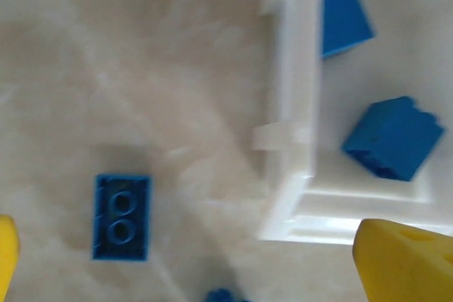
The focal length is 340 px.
Tell me the along-axis distance from the gripper's tips to the blue brick.
3.2 inches
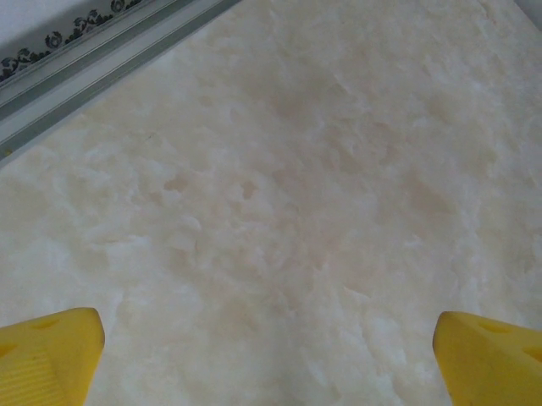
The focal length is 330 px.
Tell me the along-axis distance from the gripper's tips to the metal frame rail at pixel 93,59.
6.8 inches
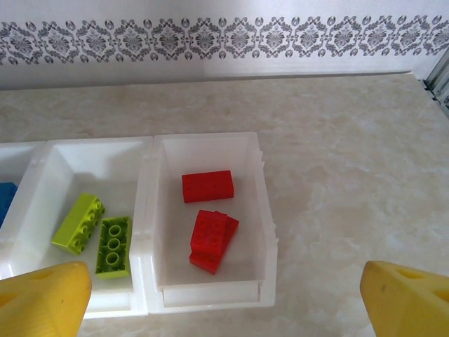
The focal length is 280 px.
Tell me the along-axis distance from the gripper's tips to the green bin at pixel 52,158.
8.4 inches
